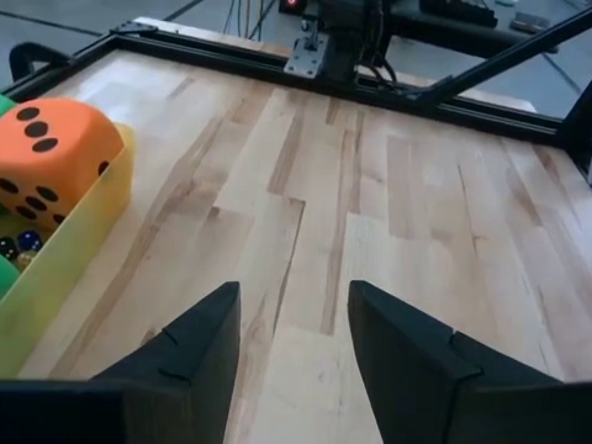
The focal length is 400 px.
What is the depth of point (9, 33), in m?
2.879
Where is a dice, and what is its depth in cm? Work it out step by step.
Location: (53, 143)
Opposite edges: (2, 204), (84, 105)
Span in pixels = √((84 − 2)² + (204 − 105)²) = 129 px
Physical span ≈ 10.1 cm
Depth = focal length × physical span ÷ span in pixels = 400 × 10.1 ÷ 129 = 31.3 cm
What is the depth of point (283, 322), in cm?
30.4
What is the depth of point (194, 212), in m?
0.383
